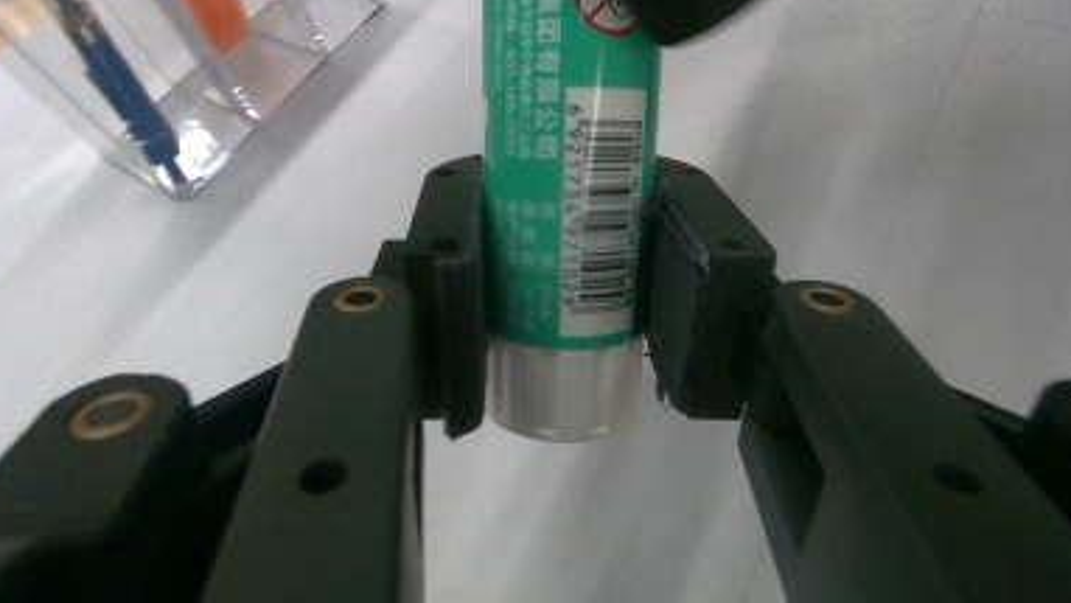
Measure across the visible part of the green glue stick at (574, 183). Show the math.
True size ≈ 2.5 cm
Edges: (486, 185), (651, 183)
Size in pixels = √((651 − 486)² + (185 − 183)²) = 165 px
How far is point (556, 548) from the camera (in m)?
0.145
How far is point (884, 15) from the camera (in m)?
0.219
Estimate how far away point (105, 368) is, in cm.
19.2
